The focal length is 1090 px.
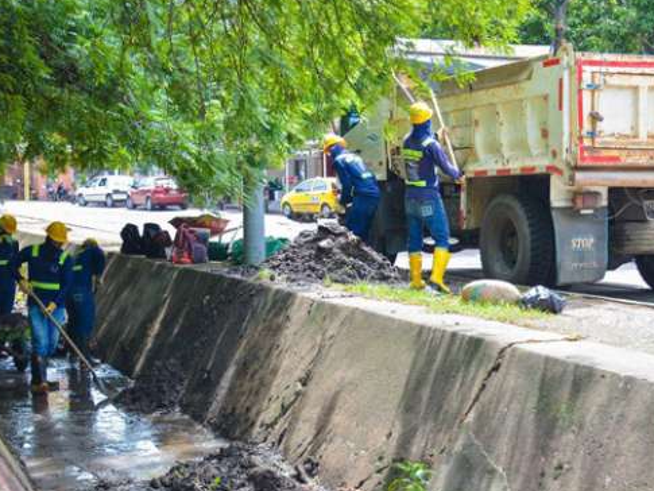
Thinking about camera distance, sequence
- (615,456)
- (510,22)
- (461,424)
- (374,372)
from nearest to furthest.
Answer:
(615,456) < (461,424) < (374,372) < (510,22)

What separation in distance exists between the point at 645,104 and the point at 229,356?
16.6 feet

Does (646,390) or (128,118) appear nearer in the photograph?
(646,390)

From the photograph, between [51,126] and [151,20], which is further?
[51,126]

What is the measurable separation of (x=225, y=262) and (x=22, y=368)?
8.44 feet

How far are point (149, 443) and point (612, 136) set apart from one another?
557 centimetres

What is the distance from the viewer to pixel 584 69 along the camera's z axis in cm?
1086

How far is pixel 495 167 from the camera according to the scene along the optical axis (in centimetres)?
1223

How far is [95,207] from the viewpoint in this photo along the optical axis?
56.5 meters

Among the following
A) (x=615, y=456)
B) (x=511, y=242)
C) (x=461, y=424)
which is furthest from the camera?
(x=511, y=242)

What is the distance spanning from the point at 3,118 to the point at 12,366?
15.5 feet

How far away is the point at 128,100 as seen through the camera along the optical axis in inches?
344

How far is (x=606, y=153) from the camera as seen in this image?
11.0 metres

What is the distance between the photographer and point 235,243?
41.0ft

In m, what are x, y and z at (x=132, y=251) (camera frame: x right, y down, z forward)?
(-2.55, 0.08, 14.44)

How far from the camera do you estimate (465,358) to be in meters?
5.93

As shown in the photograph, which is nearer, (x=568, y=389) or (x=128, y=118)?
(x=568, y=389)

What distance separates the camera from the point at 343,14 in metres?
6.83

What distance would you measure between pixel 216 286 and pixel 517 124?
388 centimetres

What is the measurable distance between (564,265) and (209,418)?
409cm

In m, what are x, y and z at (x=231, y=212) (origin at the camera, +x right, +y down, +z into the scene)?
(-3.84, -1.33, 43.95)

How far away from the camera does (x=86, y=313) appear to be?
12.4 m

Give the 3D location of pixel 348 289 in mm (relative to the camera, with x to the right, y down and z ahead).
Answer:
(177, 358, 8892)
